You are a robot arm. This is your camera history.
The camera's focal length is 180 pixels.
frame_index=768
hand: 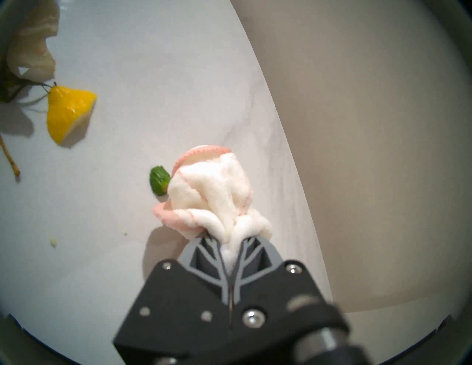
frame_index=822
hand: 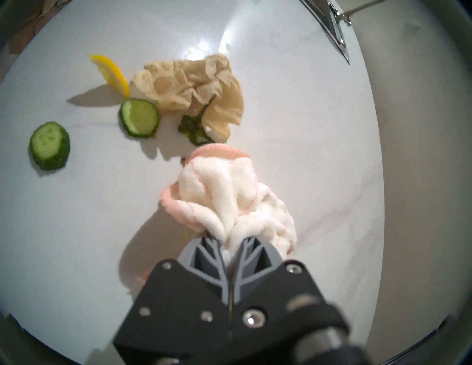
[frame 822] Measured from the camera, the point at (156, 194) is 0.128 meters away.
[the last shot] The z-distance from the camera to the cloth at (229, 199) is 0.100 meters.
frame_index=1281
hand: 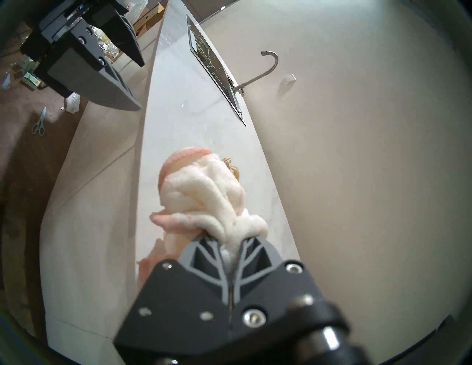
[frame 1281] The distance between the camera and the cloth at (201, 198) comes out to 0.100 meters.
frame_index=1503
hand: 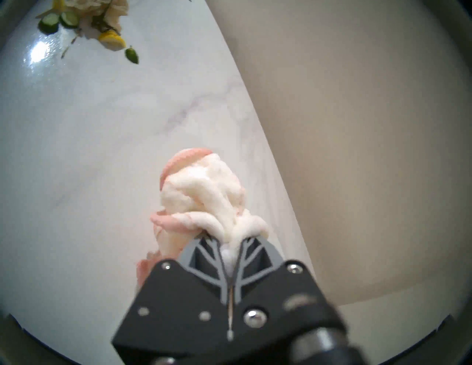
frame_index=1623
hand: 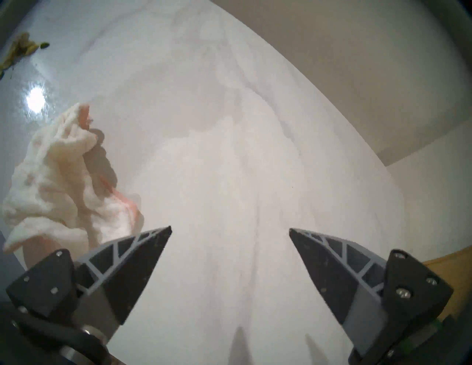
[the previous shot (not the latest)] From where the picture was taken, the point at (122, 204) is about 0.144 meters away.
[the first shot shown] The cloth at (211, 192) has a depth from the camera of 0.097 meters.
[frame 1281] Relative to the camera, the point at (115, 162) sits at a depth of 0.354 meters.
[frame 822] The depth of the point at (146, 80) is 0.124 meters.
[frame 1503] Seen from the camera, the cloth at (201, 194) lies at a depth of 0.101 meters.
